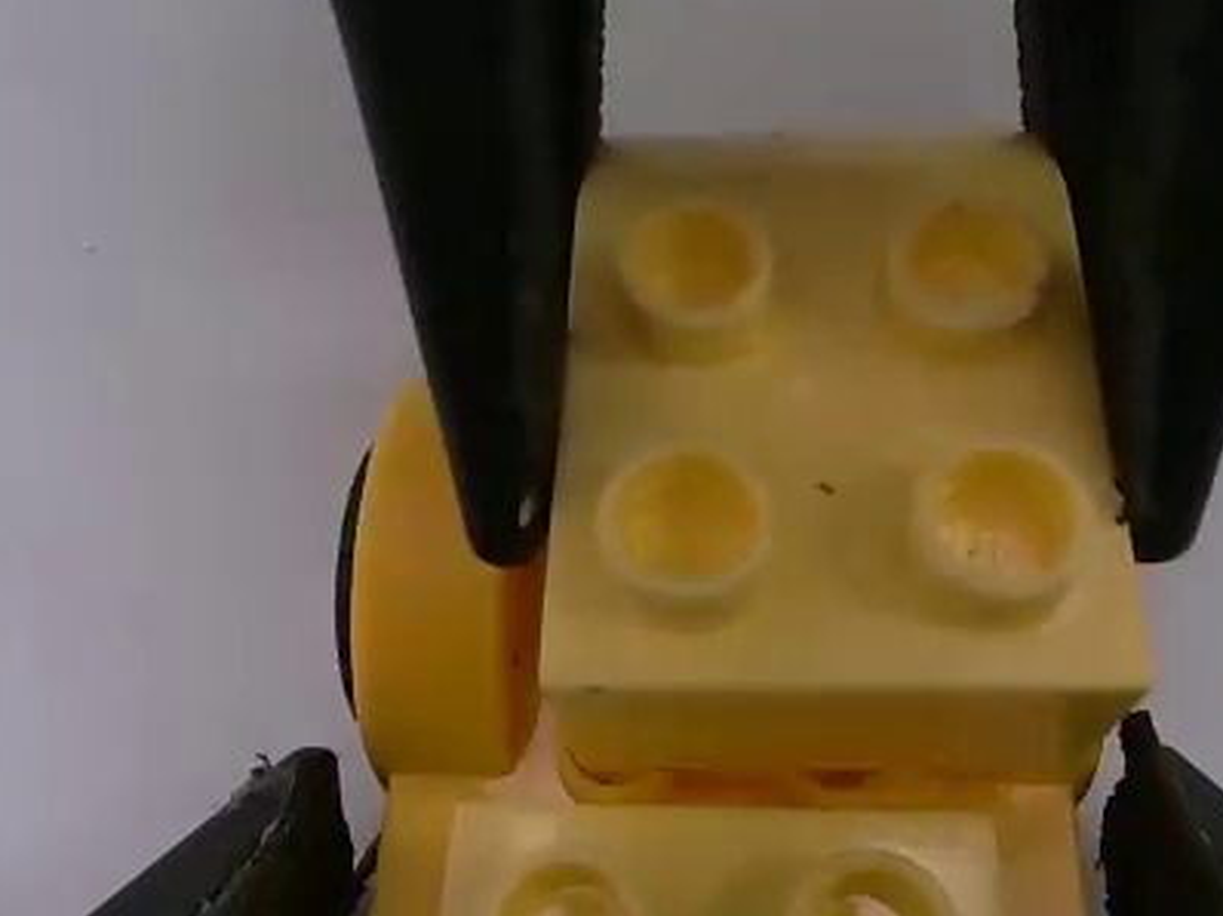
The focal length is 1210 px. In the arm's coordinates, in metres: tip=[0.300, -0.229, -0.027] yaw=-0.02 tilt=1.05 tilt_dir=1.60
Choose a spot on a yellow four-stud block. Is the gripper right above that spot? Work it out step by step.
Yellow four-stud block: at (837, 441)
Spot straight below the gripper: (705, 825)
Gap right in the image ≈ 0.012 m
Gap up in the image ≈ 0.012 m
Image right, in the arm's axes = (cos(yaw), sin(yaw)) = (cos(-0.02), sin(-0.02)) = (1.000, -0.020)
Image up, in the arm's axes = (-sin(yaw), cos(yaw)) = (0.020, 1.000)
Move = gap right * image right + gap up * image up = 0.012 * (1.000, -0.020) + 0.012 * (0.020, 1.000) = (0.012, 0.012) m
New position = tip + move = (0.300, -0.229) + (0.012, 0.012) = (0.312, -0.217) m
Distance to move = sqrt(0.012^2 + 0.012^2) = 0.017 m
Lined up (within 0.02 m)? 0.017 < 0.02, so yes
